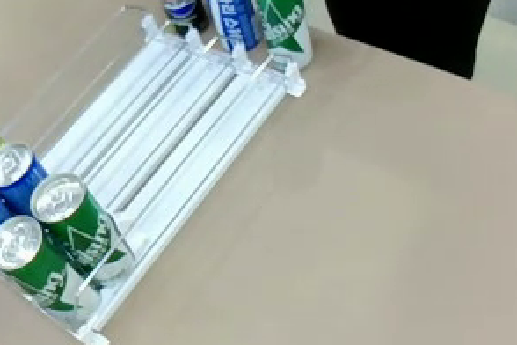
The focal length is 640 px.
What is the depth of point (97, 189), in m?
0.72
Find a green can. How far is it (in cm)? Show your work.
Location: (62, 203)
Opposite edges: (60, 246), (104, 211)
Span in pixels = sqrt((104 - 60)^2 + (246 - 211)^2) = 56 px
Actual span ≈ 5.1 cm
Distance from the camera = focal length * actual span / span in pixels = 640 * 5.1 / 56 = 58.3 cm
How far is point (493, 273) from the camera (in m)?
0.55
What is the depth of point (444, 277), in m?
0.56
